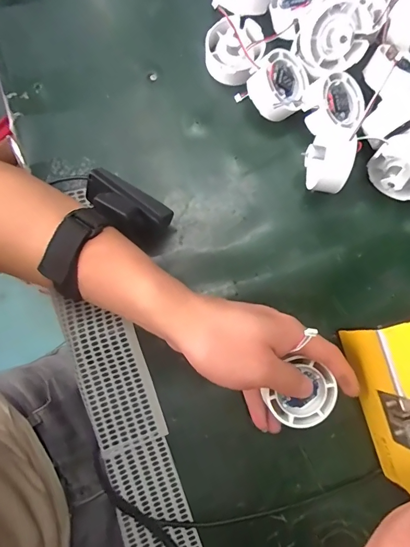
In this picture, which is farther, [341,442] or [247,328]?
[341,442]

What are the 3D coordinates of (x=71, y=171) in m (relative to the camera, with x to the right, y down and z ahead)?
(-0.122, -0.093, 0.345)

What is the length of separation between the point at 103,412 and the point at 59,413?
19.1cm

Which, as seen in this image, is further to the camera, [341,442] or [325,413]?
[341,442]

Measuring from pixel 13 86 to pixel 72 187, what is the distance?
0.370 feet

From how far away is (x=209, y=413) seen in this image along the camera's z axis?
315mm

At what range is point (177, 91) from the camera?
0.366 metres

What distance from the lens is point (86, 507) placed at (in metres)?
0.428

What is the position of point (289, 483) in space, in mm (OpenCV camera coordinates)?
(69, 172, 309)

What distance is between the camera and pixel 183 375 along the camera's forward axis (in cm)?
31.8

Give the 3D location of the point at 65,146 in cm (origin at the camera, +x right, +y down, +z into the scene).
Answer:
(-13.0, -11.8, 35.1)

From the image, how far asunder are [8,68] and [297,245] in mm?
315

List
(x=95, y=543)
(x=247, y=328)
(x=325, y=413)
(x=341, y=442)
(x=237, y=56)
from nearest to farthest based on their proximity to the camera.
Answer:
(x=247, y=328) → (x=325, y=413) → (x=341, y=442) → (x=237, y=56) → (x=95, y=543)

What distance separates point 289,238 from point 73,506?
0.379m

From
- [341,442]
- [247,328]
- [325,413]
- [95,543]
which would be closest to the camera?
[247,328]

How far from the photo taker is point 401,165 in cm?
32.5

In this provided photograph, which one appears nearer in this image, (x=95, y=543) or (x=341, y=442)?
(x=341, y=442)

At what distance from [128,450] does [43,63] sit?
357 mm

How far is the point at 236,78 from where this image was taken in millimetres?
355

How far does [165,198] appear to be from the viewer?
0.354 metres

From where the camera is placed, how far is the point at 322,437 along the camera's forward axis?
31.4 cm

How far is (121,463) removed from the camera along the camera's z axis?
0.301m

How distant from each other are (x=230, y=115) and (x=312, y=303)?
196 millimetres
